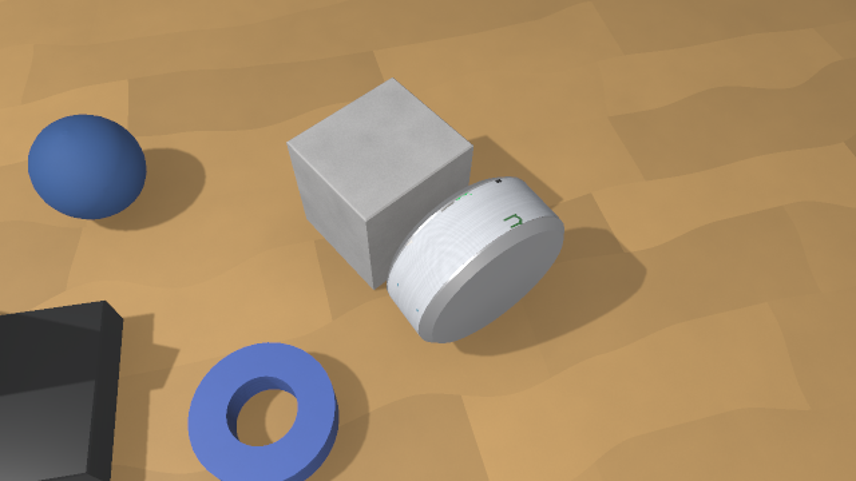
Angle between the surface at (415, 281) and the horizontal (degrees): 59
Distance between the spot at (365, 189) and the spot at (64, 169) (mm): 156
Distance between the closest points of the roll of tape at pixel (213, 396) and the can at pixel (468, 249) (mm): 45
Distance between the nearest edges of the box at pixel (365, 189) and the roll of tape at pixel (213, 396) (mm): 52
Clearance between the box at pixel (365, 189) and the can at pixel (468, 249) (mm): 17
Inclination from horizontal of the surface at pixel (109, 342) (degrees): 90
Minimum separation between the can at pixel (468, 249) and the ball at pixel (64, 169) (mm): 153
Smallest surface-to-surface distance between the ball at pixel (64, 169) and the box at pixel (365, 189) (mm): 88
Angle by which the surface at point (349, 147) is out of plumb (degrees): 90
